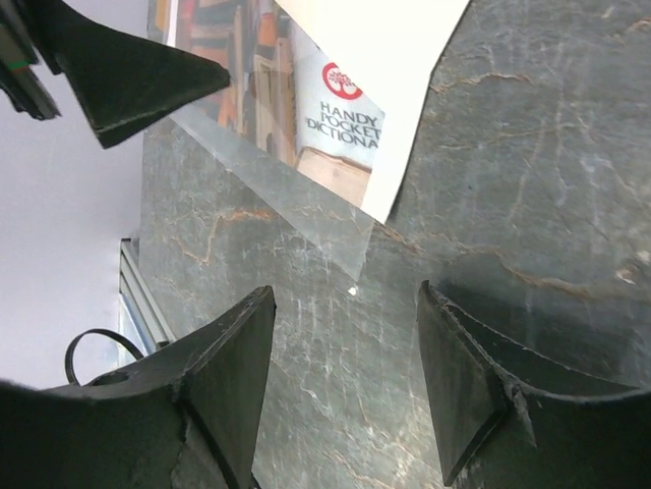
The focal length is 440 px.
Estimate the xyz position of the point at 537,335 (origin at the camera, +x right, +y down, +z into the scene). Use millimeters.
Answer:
(59, 25, 118)

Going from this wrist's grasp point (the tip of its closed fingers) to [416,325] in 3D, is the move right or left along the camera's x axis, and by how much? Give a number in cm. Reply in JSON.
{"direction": "right", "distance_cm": 2.6}

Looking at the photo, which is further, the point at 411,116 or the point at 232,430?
the point at 411,116

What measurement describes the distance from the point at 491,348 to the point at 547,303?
0.128ft

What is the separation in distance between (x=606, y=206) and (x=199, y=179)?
28.3 centimetres

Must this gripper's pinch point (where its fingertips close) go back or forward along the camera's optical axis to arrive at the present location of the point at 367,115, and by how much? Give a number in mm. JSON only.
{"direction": "forward", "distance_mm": 21}

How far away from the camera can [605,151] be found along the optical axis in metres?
0.102

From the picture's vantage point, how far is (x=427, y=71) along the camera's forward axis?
144 mm

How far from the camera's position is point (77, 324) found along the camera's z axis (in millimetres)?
598

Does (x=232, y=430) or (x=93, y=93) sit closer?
(x=232, y=430)

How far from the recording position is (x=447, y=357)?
0.103 metres

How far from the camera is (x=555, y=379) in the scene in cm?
6.9

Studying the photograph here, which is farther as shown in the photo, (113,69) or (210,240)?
(210,240)

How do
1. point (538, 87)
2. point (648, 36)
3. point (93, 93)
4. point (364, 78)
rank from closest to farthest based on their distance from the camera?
point (648, 36) < point (538, 87) < point (364, 78) < point (93, 93)

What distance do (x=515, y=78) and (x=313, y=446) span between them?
18.7cm

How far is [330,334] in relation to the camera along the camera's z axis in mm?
202

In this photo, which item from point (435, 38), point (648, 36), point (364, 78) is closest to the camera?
point (648, 36)

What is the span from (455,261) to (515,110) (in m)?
0.049

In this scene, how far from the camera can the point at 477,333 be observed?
0.317 ft

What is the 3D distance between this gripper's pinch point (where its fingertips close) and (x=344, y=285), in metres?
0.042

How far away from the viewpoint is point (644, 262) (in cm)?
9.6

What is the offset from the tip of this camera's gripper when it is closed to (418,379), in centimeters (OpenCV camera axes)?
(2.7, 3.1, 0.8)

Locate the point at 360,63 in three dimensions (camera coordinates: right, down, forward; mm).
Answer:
(14, -71, 172)

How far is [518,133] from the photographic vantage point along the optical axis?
0.120 metres

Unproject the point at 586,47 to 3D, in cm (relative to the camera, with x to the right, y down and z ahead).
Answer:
(6.4, -4.8, 10.4)

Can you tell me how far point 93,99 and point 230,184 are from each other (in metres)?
0.087

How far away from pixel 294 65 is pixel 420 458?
179 mm
